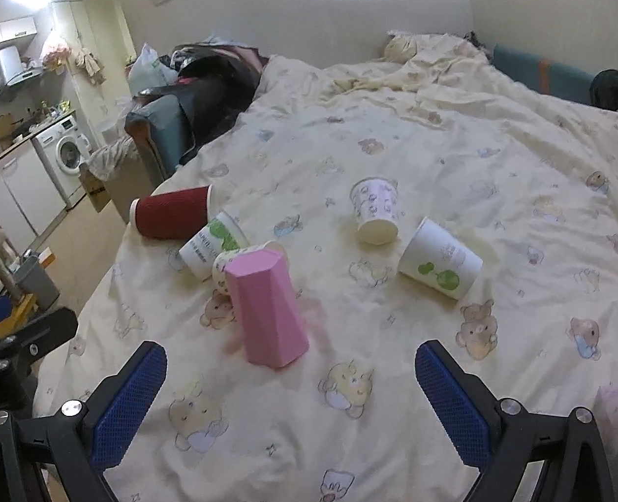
Input: I'd like the distance from the camera to the pink faceted cup.
Output: Roughly 24.6 centimeters.
Input: From where this photo was taken, how far away is the red ribbed cup?
Output: Roughly 40.3 centimeters.
Input: Estimate depth: the purple-print cup.
Output: Roughly 37.1 centimeters.
